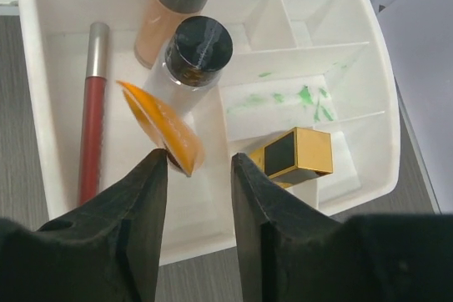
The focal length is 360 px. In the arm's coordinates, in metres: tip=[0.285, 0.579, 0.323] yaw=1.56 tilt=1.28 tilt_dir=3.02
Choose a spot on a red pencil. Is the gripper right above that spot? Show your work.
Red pencil: pixel (98, 57)
Spot straight below the gripper: (114, 225)
Offset right in the image ≈ -0.043 m
Offset up in the image ≈ 0.086 m
Image right, in the arm's axes = (cos(yaw), sin(yaw)) = (cos(1.56), sin(1.56)) = (0.011, 1.000)
Image up, in the arm's axes = (-sin(yaw), cos(yaw)) = (-1.000, 0.011)
Move = offset right × image right + offset up × image up = -0.043 × (0.011, 1.000) + 0.086 × (-1.000, 0.011) = (-0.086, -0.042) m
Goal = tip + move = (0.285, 0.579) + (-0.086, -0.042) = (0.199, 0.537) m
Distance to move = √((-0.086)² + (-0.042)²) = 0.096 m
Lined up (within 0.02 m)? 0.096 ≥ 0.02, so no
